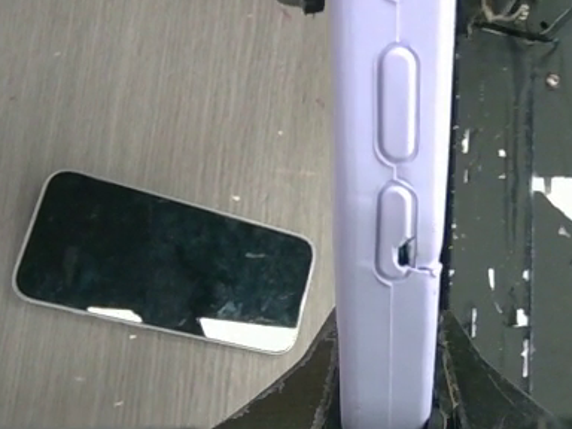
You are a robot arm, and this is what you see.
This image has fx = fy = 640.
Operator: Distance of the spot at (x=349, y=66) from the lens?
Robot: ~64 millimeters
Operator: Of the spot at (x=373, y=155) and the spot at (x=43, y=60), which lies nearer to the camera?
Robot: the spot at (x=373, y=155)
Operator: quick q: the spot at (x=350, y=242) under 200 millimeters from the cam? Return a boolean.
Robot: true
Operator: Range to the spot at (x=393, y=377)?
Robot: ~78 millimeters
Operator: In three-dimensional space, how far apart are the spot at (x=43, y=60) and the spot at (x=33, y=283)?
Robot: ~123 millimeters
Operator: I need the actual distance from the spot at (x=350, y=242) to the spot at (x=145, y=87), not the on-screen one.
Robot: ~339 millimeters
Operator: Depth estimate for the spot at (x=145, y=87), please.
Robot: ~392 millimeters
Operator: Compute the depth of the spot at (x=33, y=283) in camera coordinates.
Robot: ~349 millimeters
